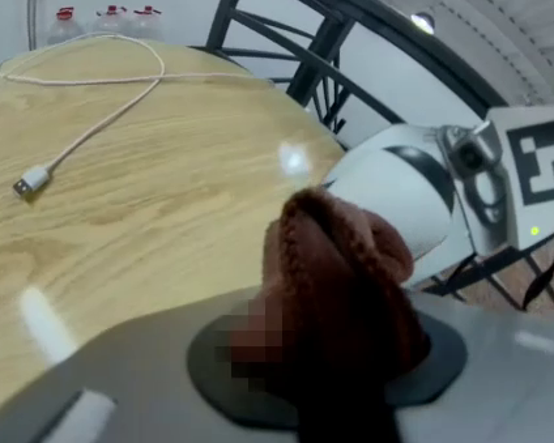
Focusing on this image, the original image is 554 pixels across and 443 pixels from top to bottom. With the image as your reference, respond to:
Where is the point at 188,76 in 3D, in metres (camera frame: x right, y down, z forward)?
(-0.132, -0.192, 0.225)

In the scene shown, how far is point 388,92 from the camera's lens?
2.557 metres

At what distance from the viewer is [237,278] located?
133 mm

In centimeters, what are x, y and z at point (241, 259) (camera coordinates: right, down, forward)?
(-2.5, 2.6, 14.1)

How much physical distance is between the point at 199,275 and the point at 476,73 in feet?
2.015

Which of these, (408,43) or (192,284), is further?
(408,43)

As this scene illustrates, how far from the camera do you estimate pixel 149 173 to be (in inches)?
5.71

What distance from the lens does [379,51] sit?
7.261 feet

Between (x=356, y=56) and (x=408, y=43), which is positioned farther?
(x=356, y=56)

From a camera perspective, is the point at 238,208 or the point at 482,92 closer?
the point at 238,208

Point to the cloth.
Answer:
(336, 264)

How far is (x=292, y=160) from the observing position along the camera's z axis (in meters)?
0.216

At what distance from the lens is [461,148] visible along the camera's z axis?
8.7 centimetres

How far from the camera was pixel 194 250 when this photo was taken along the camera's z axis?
133 mm

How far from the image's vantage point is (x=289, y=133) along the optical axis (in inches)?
9.55

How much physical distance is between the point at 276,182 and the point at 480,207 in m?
0.173

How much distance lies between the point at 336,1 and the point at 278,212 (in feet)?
1.849

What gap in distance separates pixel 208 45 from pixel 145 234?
0.818 m
